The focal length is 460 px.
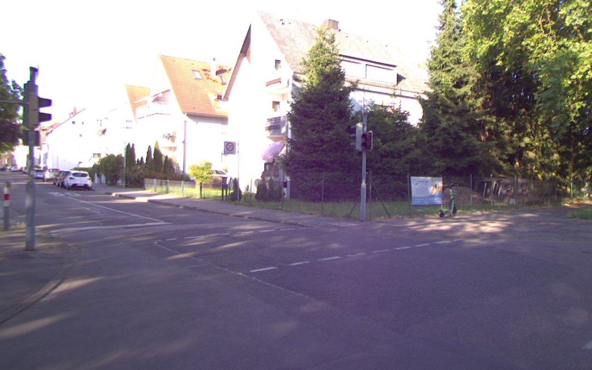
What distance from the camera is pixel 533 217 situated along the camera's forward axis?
16.8 meters

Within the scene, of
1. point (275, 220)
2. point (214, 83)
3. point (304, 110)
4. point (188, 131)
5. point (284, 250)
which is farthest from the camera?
point (214, 83)

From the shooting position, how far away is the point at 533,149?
3532cm

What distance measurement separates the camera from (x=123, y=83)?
61594 millimetres

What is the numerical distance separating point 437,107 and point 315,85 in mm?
8907

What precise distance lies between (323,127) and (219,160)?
2331 cm

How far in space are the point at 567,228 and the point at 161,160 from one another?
36073 mm

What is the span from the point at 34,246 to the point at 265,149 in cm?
2068

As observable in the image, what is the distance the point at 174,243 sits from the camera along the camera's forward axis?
9.65 meters

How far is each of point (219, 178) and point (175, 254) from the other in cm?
2752

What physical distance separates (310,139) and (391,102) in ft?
23.3

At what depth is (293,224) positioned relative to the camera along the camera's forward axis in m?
14.1

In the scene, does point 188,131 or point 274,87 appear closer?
point 274,87

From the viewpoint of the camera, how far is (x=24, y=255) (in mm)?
8057

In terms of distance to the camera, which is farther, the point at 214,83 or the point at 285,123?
the point at 214,83

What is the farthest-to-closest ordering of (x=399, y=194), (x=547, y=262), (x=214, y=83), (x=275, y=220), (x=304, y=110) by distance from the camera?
(x=214, y=83) → (x=399, y=194) → (x=304, y=110) → (x=275, y=220) → (x=547, y=262)

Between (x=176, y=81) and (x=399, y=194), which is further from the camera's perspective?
(x=176, y=81)

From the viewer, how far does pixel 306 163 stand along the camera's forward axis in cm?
2401

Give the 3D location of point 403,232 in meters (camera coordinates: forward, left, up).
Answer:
(12.03, -2.83, -1.21)

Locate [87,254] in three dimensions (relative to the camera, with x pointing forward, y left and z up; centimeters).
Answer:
(862, 391, -124)

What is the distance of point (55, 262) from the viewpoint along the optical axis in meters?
7.69

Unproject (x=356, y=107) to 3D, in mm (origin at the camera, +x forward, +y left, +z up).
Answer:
(30190, -4002, 4912)

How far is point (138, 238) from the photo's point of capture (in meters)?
10.6
